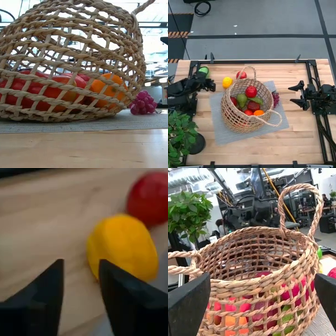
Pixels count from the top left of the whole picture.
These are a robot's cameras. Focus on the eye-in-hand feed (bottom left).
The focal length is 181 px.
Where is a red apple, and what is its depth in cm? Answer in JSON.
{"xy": [155, 196], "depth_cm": 25.6}
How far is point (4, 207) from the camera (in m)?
0.28
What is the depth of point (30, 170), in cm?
32.7
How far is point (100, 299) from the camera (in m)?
0.24
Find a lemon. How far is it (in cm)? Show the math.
Pixel: (123, 247)
Opposite edges: (86, 247), (155, 247)
Size in pixels = 155 - 86 = 69 px
Physical size ≈ 8.3 cm
Depth = focal length · physical size / size in pixels = 181 · 8.3 / 69 = 21.8 cm
